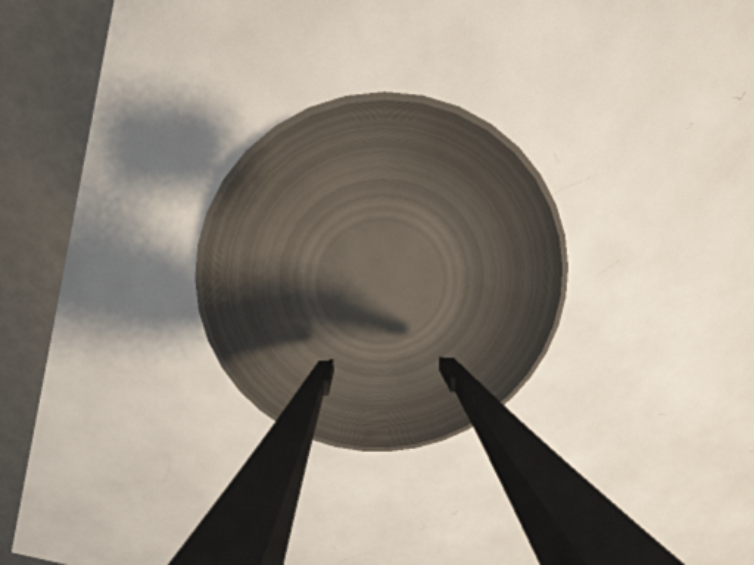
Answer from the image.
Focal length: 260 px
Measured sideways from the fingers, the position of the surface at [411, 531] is 3 cm right.
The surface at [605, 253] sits 17 cm from the gripper's fingertips.
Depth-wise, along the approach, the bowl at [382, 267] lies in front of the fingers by 4 cm.
